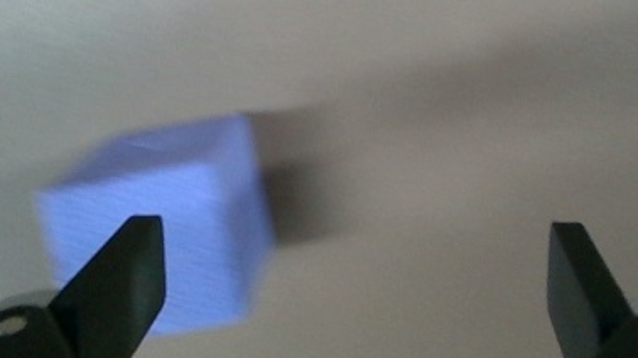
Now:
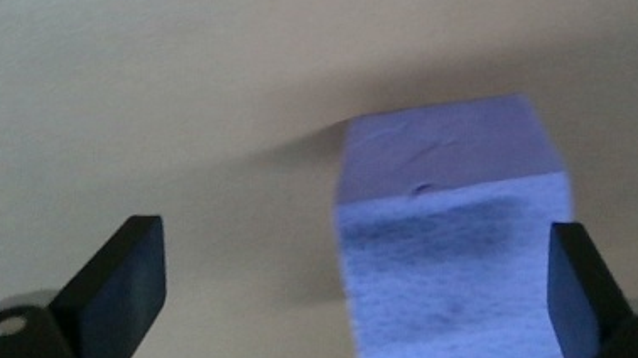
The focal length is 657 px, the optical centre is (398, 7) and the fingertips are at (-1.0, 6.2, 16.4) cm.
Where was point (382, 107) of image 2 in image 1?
[134, 126]
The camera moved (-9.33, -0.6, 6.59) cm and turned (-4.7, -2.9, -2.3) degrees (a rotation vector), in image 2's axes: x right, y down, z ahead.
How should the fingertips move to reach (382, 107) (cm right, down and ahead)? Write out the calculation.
Match in image 1: (134, 126)
Lens distortion: small
Without the rotation = (134, 126) rotated by (4.7, 2.9, 2.3) degrees = (171, 60)
Parallax in x = 171 − 382 = -211 px
Pixels from centre = 171 − 398 = -227 px
Depth = (focal length × move right − pixels from centre × move ahead) ÷ parallax = (657 × (-9.33) − (-227) × 6.59) ÷ (-211) = (-6129.81 − (-1495.93)) ÷ (-211) = -4633.88 ÷ (-211) = 22.0 cm
Right of the camera = (x − centre x) × depth ÷ focal length = (382 − 398) × 22.0 ÷ 657 = -0.5 cm
Down from the camera = (y − centre y) × depth ÷ focal length = (107 − 7) × 22.0 ÷ 657 = 3.3 cm
Offset = (right, down, depth) − fingertips = (-0.5, 3.3, 22.0) − (-1.0, 6.2, 16.4) = (0.5, -2.9, 5.6) cm
Between the fingers? no
